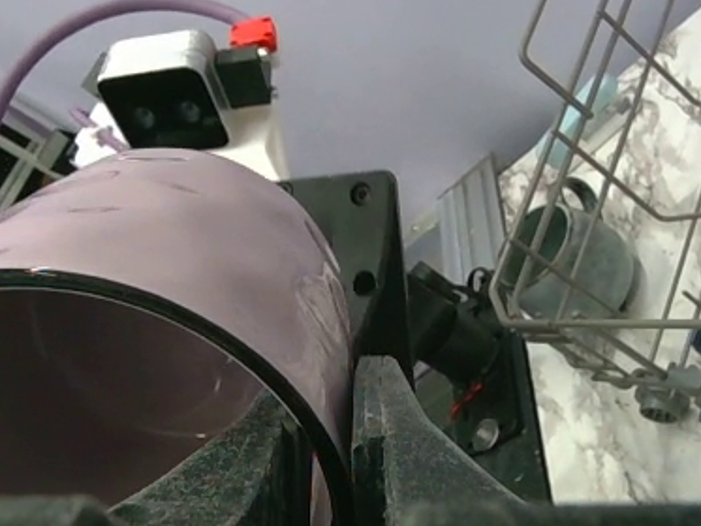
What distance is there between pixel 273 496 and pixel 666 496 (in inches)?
18.64

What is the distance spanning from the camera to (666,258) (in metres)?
0.578

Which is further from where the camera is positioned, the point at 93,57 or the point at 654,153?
the point at 93,57

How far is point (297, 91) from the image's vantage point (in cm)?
84.5

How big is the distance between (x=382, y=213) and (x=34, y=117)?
0.726 meters

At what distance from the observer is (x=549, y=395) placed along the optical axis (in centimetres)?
61.2

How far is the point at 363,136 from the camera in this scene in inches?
34.71

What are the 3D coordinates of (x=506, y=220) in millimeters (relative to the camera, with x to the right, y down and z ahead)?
(170, -46, 801)

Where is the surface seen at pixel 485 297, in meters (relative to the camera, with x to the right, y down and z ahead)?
(0.135, 0.035, 0.735)

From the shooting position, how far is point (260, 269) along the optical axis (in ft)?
0.406

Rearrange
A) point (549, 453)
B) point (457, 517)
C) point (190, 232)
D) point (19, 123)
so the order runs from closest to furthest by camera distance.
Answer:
point (457, 517) < point (190, 232) < point (549, 453) < point (19, 123)

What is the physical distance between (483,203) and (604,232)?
11.38 inches

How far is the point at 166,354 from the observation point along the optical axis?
16.6 cm

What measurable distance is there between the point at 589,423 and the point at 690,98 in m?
0.301

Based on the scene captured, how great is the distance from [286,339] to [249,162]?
7.33 inches

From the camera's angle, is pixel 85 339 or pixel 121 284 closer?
pixel 121 284

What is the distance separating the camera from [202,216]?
0.127m

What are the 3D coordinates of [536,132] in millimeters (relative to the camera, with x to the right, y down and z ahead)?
(218, -153, 862)

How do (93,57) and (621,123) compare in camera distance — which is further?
(93,57)

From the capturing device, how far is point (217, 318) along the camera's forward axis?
0.341 feet

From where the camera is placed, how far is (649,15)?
752mm

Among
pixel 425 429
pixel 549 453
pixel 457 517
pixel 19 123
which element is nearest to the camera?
pixel 457 517

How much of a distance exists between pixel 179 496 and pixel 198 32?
0.235 m
